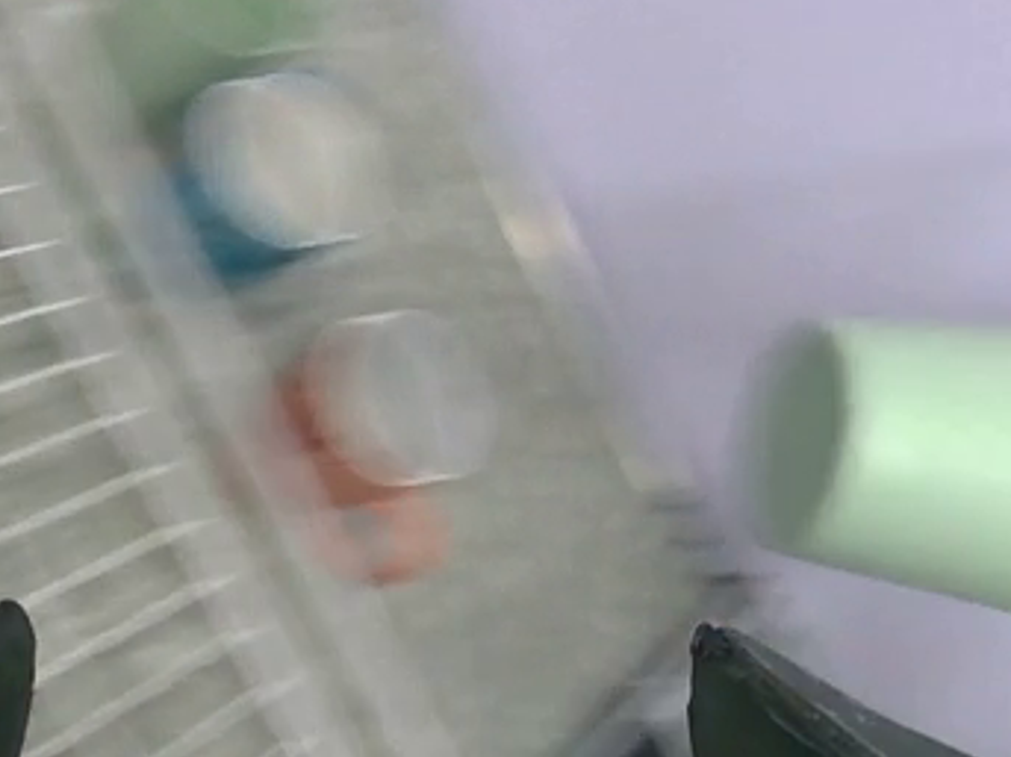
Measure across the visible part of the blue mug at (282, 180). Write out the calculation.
Actual size: about 7.9 cm
Edge pixels: (240, 78), (313, 252)
Size in the image = sqrt((313 - 240)^2 + (252 - 78)^2) = 189 px
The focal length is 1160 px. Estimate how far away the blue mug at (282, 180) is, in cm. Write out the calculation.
Distance = focal length * actual size / size in the image = 1160 * 7.9 / 189 = 48.5 cm
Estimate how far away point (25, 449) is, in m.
0.495
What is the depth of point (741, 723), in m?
0.127
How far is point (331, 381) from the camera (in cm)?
53.9
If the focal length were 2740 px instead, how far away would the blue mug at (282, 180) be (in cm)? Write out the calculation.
Distance = focal length * actual size / size in the image = 2740 * 7.9 / 189 = 114.5 cm
